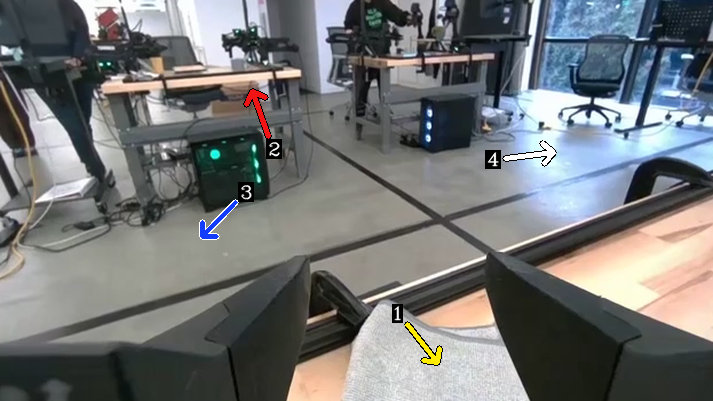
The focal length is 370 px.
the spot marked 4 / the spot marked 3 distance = 2.95 m
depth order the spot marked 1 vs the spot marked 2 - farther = the spot marked 2
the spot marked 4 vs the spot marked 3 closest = the spot marked 3
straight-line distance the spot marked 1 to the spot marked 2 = 3.00 m
